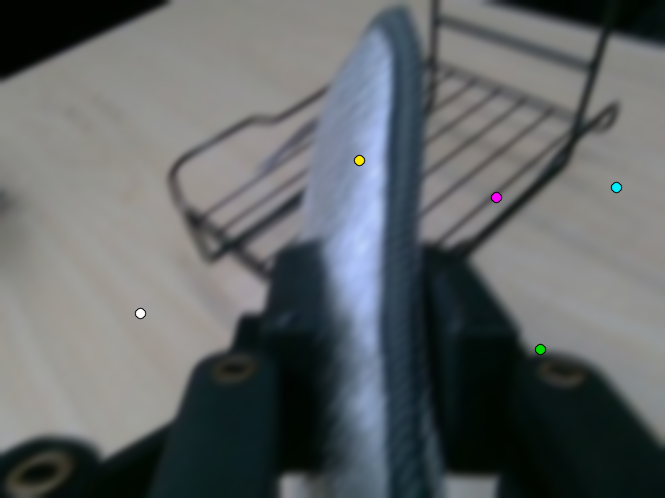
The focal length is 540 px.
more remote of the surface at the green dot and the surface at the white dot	the surface at the white dot
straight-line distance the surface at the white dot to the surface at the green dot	8.0 inches
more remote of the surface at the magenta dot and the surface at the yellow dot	the surface at the magenta dot
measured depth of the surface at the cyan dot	12.1 inches
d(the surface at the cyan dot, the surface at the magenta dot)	2.6 inches
